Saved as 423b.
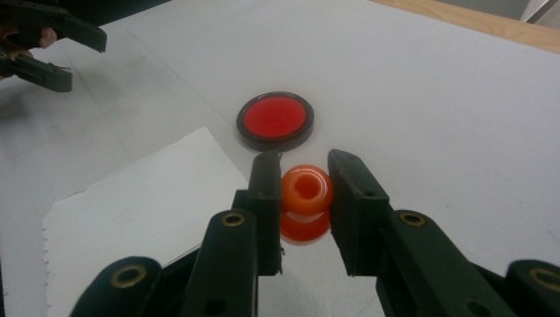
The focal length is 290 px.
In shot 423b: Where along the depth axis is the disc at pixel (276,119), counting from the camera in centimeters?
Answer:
25.3 cm
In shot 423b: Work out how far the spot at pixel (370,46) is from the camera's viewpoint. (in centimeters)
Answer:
34.0 cm
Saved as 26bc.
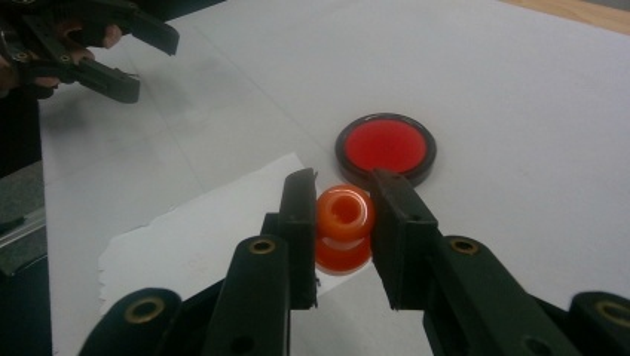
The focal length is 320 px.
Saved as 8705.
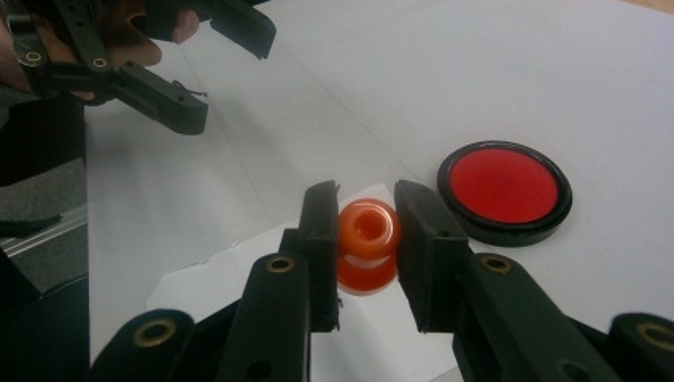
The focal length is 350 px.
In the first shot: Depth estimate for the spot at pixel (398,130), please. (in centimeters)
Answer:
24.5 cm
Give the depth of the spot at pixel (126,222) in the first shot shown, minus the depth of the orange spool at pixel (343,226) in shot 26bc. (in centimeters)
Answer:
12.0 cm
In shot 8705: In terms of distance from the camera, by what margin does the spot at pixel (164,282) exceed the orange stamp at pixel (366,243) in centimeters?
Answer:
9.8 cm
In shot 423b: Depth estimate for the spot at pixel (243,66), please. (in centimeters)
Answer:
33.9 cm
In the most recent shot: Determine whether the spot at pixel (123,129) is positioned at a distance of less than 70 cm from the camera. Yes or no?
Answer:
Yes
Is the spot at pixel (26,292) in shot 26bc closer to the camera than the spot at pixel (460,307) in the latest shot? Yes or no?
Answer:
No
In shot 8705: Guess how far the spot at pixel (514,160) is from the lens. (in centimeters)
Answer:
20.0 cm
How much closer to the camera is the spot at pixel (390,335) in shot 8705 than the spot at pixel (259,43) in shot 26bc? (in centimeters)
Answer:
21.8 cm
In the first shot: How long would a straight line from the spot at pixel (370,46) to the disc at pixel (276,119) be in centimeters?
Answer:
17.2 cm
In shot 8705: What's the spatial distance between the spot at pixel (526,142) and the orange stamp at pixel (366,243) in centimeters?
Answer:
18.3 cm
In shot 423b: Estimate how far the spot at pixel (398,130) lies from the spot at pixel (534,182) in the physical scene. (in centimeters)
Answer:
9.8 cm
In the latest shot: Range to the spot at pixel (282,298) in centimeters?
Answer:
6.1 cm
